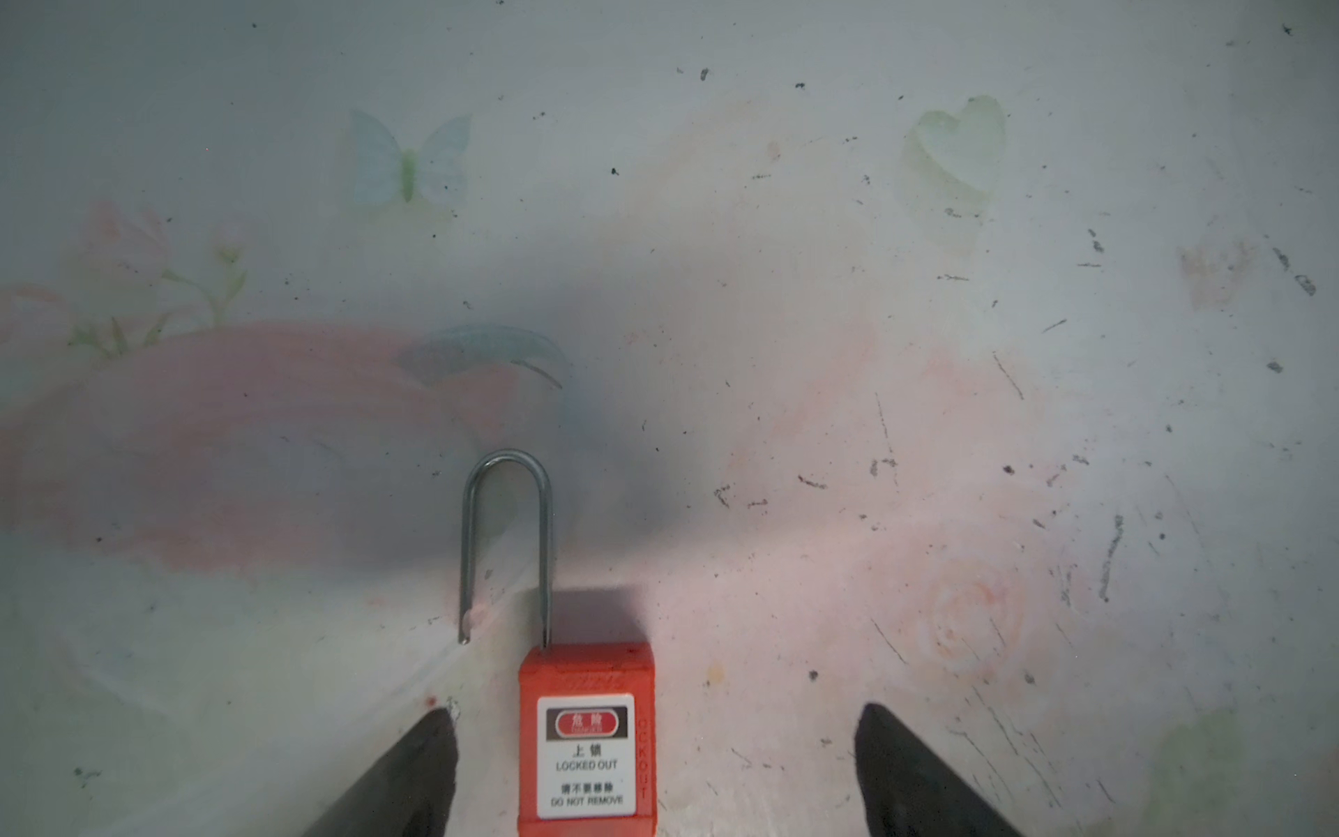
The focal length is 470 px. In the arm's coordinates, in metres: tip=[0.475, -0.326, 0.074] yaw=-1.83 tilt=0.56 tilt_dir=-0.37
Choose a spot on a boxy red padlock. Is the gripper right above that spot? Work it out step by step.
Boxy red padlock: at (586, 740)
Going straight down, the gripper lands at: (636, 658)
Gap right in the picture ≈ -0.013 m
Gap up in the picture ≈ -0.020 m
Picture right, in the arm's axes = (cos(yaw), sin(yaw)) = (cos(-1.83), sin(-1.83)) = (-0.256, -0.967)
Picture up, in the arm's axes = (-sin(yaw), cos(yaw)) = (0.967, -0.256)
Move = gap right × picture right + gap up × picture up = -0.013 × (-0.256, -0.967) + (-0.020) × (0.967, -0.256) = (-0.016, 0.018) m
Target = tip + move = (0.475, -0.326) + (-0.016, 0.018) = (0.459, -0.308) m
Distance to move = √((-0.016)² + 0.018²) = 0.024 m
Lined up (within 0.02 m)? 0.024 ≥ 0.02, so no
